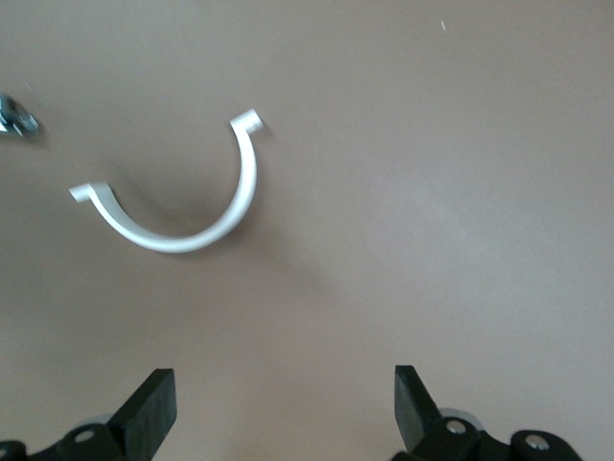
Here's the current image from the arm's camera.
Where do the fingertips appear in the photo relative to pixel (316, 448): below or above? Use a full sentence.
In the photo, the fingertips are above pixel (316, 448).

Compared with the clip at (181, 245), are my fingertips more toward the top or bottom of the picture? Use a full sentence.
The fingertips are closer to the bottom edge than the clip at (181, 245).

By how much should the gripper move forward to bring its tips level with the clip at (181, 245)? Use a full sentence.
Along the tool axis, the clip at (181, 245) sits beyond the tool tip by 7.8 inches.

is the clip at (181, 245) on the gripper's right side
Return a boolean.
False

